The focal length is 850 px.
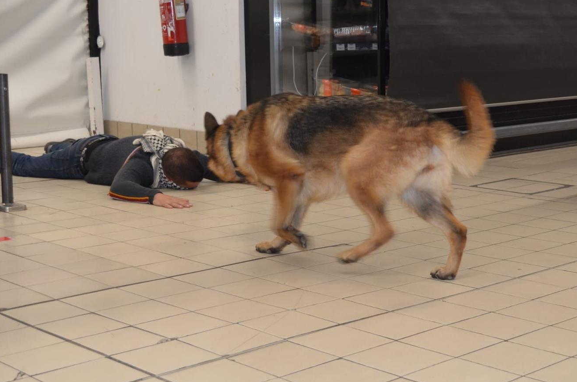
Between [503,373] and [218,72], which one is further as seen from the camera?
[218,72]

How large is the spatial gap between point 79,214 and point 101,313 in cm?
255

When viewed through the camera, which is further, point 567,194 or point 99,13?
point 99,13

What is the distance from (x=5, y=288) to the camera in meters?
4.72

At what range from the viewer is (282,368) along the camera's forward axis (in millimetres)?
3465

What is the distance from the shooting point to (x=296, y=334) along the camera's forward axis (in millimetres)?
3875

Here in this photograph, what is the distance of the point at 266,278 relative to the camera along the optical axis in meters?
4.85

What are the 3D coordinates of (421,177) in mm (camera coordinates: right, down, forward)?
(742, -77, 4700)

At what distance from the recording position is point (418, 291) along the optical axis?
4553mm

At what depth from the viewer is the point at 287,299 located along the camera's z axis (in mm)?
4429

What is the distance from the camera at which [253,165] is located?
515 cm

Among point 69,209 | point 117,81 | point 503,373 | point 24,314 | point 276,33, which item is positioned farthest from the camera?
point 117,81

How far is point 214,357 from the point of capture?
361 centimetres

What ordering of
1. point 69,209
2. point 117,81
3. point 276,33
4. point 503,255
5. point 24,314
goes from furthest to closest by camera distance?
point 117,81 → point 276,33 → point 69,209 → point 503,255 → point 24,314

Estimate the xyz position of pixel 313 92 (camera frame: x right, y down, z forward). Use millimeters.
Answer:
(256, -1010, 8729)

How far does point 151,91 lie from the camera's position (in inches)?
383

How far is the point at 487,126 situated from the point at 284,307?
1.50m

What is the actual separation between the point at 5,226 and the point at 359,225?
2565 mm

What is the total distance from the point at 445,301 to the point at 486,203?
2.80 meters

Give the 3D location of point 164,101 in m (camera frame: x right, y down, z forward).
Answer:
(-1.37, -0.99, 9.56)

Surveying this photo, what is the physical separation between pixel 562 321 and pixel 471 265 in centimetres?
113

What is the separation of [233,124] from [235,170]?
0.93ft

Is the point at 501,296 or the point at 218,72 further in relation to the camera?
the point at 218,72
